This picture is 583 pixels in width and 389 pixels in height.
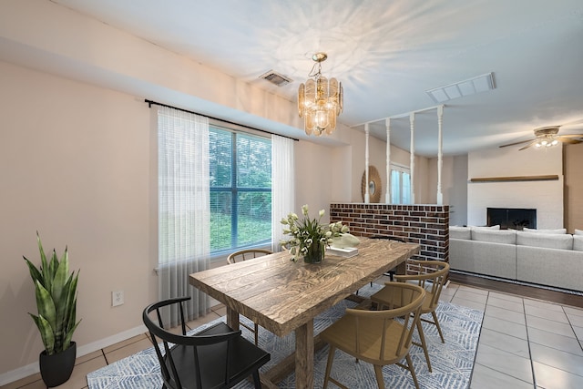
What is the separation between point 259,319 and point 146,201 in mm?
1792

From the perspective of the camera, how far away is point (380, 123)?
4.20 meters

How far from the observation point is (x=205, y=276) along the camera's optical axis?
167 centimetres

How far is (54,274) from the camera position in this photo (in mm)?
1681

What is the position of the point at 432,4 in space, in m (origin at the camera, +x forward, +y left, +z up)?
(1.60, -0.91, 1.24)

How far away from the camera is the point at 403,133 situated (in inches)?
188

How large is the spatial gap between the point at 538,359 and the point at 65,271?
359cm

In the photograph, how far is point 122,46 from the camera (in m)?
1.91

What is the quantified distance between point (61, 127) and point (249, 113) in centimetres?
162

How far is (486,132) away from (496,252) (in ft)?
7.82

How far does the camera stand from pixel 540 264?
3.33 metres

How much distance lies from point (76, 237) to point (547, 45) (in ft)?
13.6

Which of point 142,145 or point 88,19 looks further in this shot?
point 142,145

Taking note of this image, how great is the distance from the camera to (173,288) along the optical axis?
249 cm

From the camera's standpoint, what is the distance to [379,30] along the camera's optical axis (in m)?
1.86

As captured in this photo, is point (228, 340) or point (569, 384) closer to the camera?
point (228, 340)

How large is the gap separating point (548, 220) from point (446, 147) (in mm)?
2584

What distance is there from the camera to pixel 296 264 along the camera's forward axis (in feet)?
6.42

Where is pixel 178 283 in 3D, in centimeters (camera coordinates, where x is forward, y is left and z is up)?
(254, 116, -92)

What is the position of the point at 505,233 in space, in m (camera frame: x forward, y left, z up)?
(3.60, -3.12, -0.57)

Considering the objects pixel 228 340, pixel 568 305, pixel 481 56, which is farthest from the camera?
pixel 568 305

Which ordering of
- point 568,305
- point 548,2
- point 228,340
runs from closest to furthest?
point 228,340, point 548,2, point 568,305
